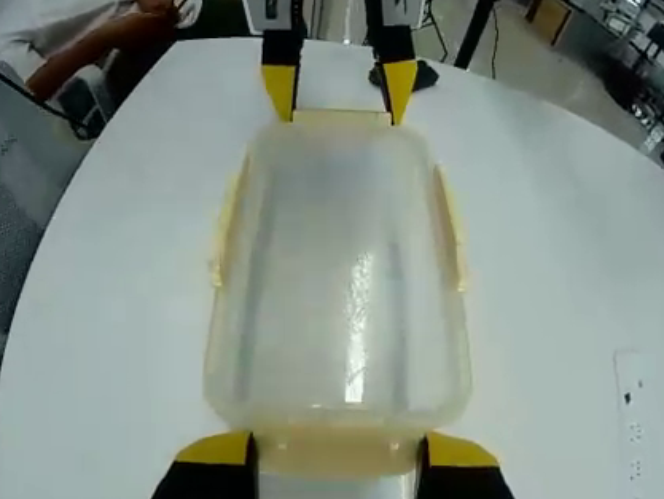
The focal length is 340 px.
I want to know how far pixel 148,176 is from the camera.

roughly 28.1 centimetres

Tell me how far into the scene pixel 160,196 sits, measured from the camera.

roughly 27.0 centimetres

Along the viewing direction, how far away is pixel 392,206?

roughly 21.9 centimetres

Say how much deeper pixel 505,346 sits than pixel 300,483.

roughly 6.3 centimetres

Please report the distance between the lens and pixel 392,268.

roughly 20.2 centimetres

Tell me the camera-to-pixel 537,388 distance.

roughly 21.8 centimetres

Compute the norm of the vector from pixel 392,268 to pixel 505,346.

roughly 12.5 centimetres

